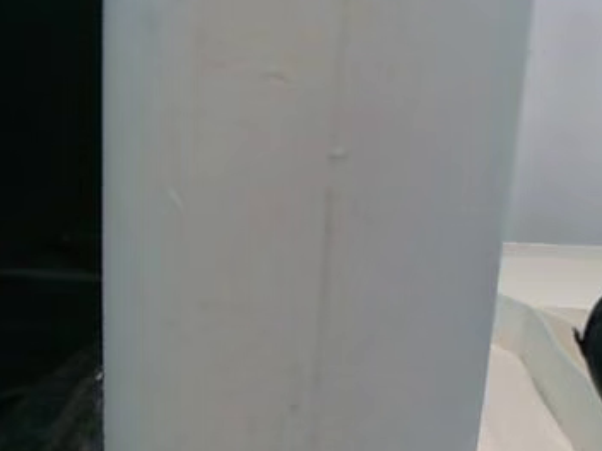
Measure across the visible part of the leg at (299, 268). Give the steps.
Actual size ~ 3.6 cm
Edge pixels: (103, 268), (496, 268)
Size in pixels = 496 - 103 = 393 px
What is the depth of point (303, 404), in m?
0.06
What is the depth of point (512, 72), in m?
0.06
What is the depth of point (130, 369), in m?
0.06
